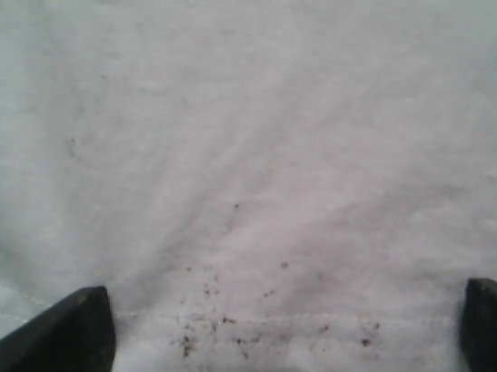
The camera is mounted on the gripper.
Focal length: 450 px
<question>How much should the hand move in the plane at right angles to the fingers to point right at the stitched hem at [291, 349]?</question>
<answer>0.1 cm to the right, then 0.8 cm down</answer>
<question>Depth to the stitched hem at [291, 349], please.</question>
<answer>approximately 12.0 cm</answer>
